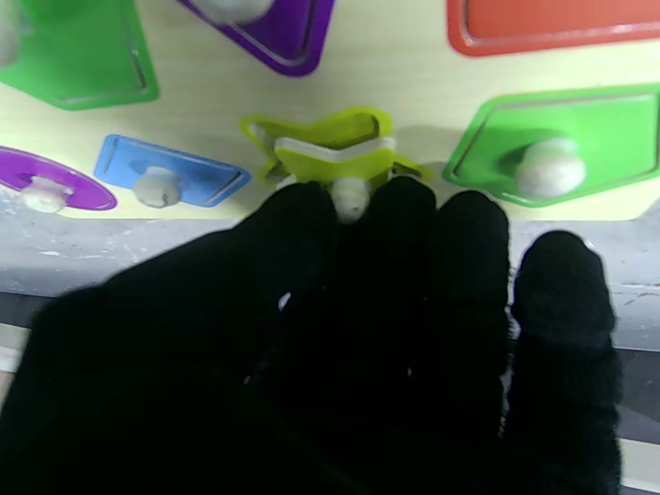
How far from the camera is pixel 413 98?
0.261 feet

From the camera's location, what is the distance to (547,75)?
6.9cm

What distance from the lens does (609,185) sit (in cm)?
9.9

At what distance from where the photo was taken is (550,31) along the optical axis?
61mm

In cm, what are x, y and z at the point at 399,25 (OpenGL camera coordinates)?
(1.2, 3.8, -6.4)

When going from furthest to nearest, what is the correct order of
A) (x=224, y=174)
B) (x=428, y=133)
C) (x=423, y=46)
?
(x=224, y=174) → (x=428, y=133) → (x=423, y=46)

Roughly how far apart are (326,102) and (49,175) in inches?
4.52

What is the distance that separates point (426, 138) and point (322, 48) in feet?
0.11

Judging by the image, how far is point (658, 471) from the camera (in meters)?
0.34

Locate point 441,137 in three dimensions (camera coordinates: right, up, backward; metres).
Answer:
(0.027, 0.026, -0.090)

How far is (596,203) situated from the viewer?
10.8 centimetres

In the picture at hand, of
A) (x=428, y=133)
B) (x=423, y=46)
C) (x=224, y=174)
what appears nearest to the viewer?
(x=423, y=46)

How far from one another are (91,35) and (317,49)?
0.05 meters

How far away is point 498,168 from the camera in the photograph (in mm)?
97

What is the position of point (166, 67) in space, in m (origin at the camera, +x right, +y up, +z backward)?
(-0.035, 0.039, -0.079)

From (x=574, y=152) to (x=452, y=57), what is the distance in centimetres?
3.9

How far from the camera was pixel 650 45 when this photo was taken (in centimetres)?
6.1

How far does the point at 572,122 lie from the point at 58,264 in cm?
38.6

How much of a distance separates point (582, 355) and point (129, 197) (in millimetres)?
157

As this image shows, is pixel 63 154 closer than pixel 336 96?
No

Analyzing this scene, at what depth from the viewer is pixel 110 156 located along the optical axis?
0.12 meters

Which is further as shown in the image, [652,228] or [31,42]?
[652,228]

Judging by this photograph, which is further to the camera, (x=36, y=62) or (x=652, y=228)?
(x=652, y=228)
